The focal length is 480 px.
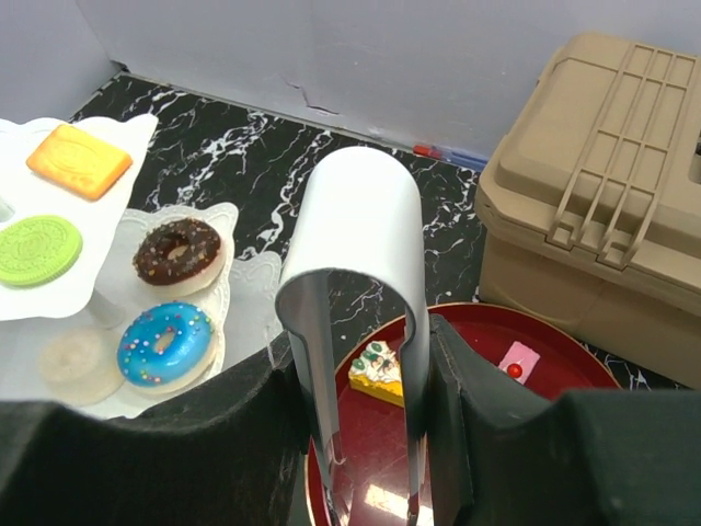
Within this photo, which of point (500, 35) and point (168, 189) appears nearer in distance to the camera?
point (500, 35)

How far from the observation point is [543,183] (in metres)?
0.335

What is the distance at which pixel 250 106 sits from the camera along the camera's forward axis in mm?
759

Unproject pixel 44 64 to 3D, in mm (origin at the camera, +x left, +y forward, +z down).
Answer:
(456, 755, -298)

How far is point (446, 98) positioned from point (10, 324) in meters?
0.509

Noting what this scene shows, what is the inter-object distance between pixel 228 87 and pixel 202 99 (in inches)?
1.78

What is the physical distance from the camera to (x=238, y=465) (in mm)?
69

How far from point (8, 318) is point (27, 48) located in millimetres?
663

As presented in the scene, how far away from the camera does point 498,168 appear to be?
0.354 metres

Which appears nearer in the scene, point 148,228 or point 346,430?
point 148,228

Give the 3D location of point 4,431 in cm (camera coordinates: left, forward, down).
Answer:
(2.4, 3.5, 1.2)

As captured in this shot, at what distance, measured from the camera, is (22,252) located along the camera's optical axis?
264mm

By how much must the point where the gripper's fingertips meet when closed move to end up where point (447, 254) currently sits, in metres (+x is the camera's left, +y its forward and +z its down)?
(-0.109, 0.407, -0.029)

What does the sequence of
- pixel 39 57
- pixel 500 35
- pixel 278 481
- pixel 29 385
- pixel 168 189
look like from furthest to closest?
pixel 39 57 → pixel 168 189 → pixel 500 35 → pixel 29 385 → pixel 278 481

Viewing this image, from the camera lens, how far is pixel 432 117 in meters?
0.634

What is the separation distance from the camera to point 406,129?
2.194ft

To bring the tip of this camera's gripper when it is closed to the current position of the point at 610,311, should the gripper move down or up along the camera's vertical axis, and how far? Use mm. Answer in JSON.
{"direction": "down", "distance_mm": 24}

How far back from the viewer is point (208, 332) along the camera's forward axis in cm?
34.5

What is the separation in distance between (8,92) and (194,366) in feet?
2.048

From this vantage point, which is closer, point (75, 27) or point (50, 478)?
point (50, 478)

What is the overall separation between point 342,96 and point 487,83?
21.7cm

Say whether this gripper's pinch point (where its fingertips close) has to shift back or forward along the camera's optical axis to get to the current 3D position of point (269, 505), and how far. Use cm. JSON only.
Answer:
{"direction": "back", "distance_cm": 6.4}

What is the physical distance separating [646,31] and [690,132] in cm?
16.2

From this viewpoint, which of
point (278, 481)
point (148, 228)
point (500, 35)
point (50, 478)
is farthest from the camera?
point (500, 35)

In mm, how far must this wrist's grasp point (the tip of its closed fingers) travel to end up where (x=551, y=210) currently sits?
247

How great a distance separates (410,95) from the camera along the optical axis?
627 mm

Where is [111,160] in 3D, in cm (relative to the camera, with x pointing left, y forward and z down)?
(14.1, 29.4, -6.1)
